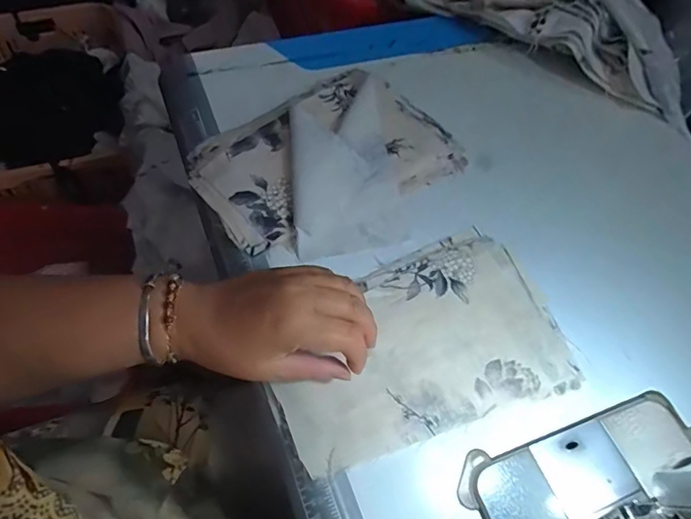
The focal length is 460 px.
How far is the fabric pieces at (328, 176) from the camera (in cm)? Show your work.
Endpoints: (223, 229), (434, 119)
Actual size ≈ 23.1 cm
Apparent size = √((434 − 223)² + (229 − 119)²) = 238 px
Distance = focal length × actual size / apparent size = 460 × 23.1 / 238 = 44.6 cm
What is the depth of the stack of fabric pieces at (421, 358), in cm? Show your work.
Endpoints: (282, 412), (547, 310)
Actual size ≈ 23.0 cm
Apparent size = √((547 − 282)² + (412 − 310)²) = 284 px
Distance = focal length × actual size / apparent size = 460 × 23.0 / 284 = 37.3 cm
